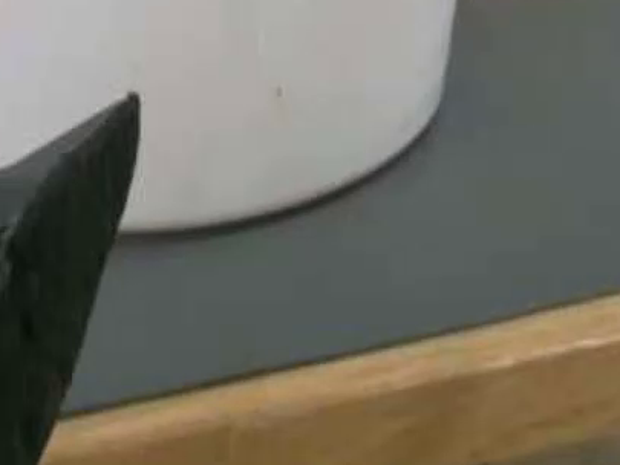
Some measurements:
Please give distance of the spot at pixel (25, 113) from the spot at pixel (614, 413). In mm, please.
About 175 mm.
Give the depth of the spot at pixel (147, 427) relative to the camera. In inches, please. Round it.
The spot at pixel (147, 427) sits about 7 in away.
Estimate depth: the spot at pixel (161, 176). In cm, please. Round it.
It's about 22 cm away.
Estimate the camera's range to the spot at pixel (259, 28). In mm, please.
The depth is 210 mm.
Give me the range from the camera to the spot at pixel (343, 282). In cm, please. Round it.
Somewhere near 21 cm.
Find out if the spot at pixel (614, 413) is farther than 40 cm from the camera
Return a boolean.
False
